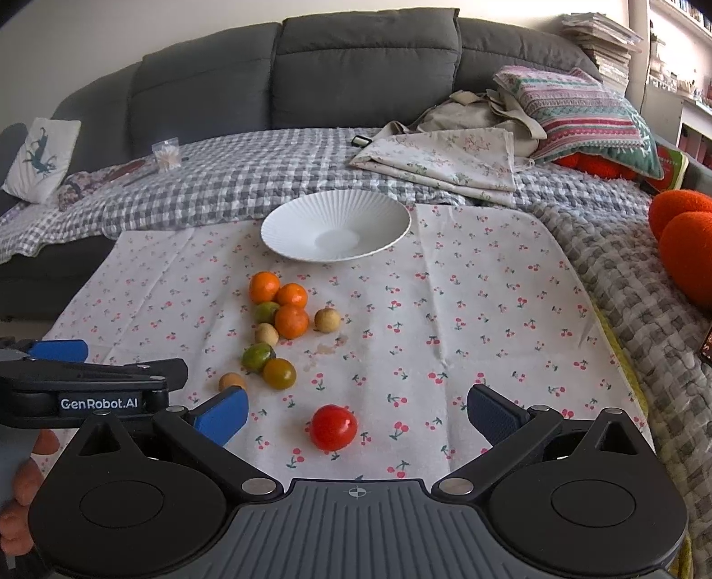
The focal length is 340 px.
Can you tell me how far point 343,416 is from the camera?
25.2cm

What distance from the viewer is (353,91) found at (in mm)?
888

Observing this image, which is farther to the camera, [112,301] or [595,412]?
[112,301]

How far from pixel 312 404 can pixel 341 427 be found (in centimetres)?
5.4

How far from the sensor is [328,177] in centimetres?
59.0

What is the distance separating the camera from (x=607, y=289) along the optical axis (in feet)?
1.09

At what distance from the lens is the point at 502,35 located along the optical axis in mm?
803

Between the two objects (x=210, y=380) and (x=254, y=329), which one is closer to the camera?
(x=210, y=380)

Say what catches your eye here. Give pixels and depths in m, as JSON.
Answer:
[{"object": "red tomato", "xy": [334, 427], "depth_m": 0.246}, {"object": "cherry-print cloth", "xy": [470, 311], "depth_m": 0.373}, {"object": "white ribbed bowl", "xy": [335, 225], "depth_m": 0.531}]

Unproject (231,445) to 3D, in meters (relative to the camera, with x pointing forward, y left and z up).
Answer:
(0.257, 0.109, -0.134)

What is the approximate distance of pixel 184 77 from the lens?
91.1 centimetres

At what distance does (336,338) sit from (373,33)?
3.202ft

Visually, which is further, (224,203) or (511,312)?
(224,203)

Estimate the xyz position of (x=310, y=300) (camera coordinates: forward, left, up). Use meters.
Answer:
(0.406, 0.055, -0.013)

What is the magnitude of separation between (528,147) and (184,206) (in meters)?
0.71

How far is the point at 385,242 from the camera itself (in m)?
0.45

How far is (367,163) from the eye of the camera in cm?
59.0

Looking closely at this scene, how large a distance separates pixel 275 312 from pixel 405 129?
0.65 meters
